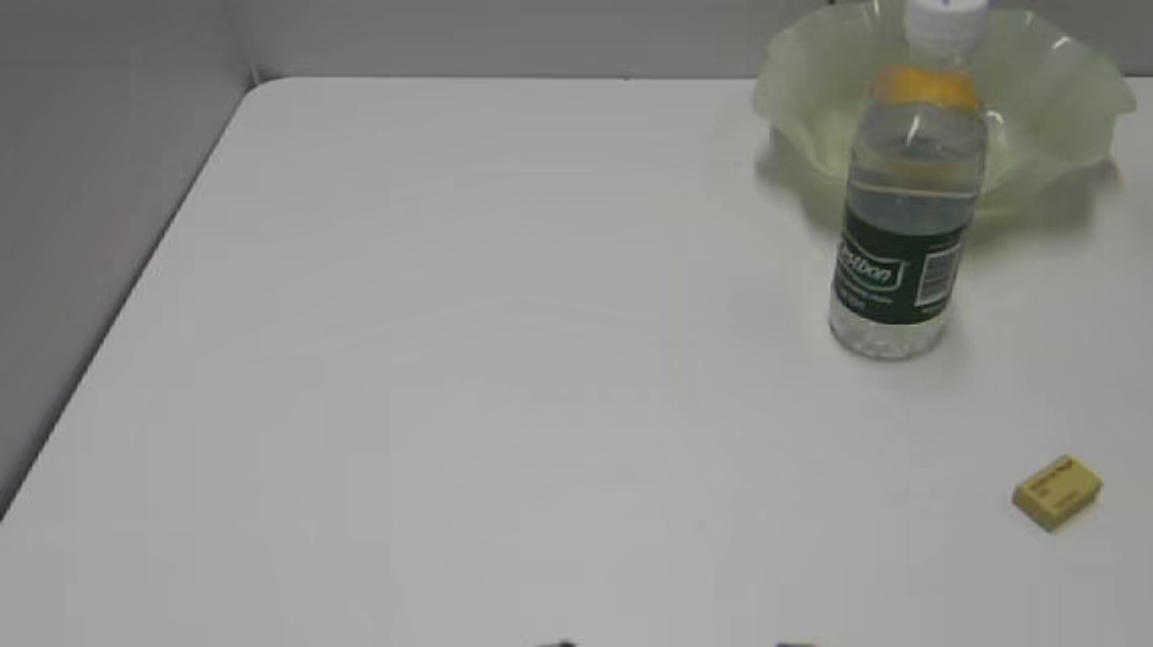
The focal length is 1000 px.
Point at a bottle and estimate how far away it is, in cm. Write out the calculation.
Pixel: (922, 132)
Edge pixels: (850, 167), (979, 186)
Apparent size = √((979 − 850)² + (186 − 167)²) = 130 px
True size ≈ 5.6 cm
Depth = focal length × true size / apparent size = 1000 × 5.6 / 130 = 43.1 cm
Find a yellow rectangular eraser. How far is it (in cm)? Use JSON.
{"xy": [1058, 491], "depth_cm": 43.1}
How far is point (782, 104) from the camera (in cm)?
59.1
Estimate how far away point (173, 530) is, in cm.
43.4
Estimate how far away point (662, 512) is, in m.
0.438
